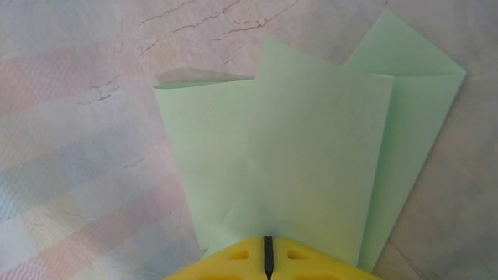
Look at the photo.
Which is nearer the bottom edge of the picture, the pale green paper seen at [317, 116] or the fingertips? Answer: the fingertips
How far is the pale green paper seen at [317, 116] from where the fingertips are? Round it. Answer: 5 cm
